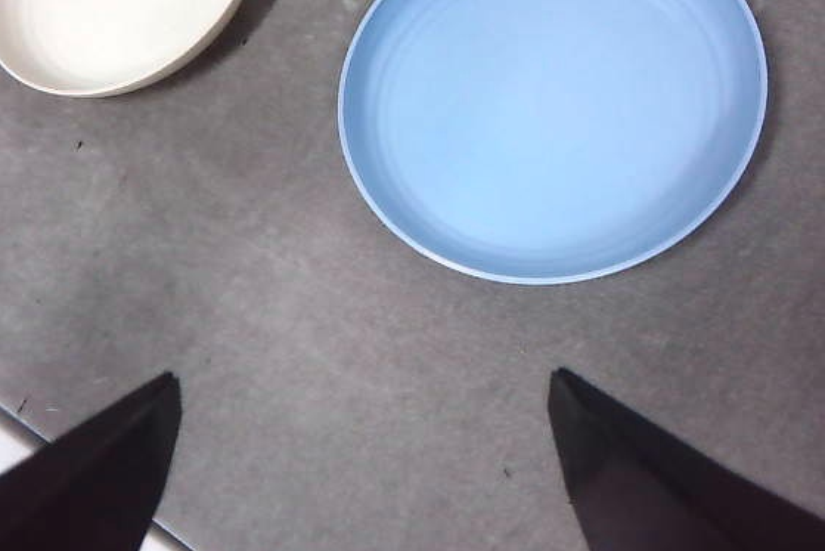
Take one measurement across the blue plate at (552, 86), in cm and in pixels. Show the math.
Physical size ≈ 19.9 cm
Edge pixels: (338, 96), (768, 96)
Apparent size = 768 − 338 = 430 px
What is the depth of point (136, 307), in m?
0.37
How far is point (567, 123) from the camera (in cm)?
33.5
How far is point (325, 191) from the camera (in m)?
0.36
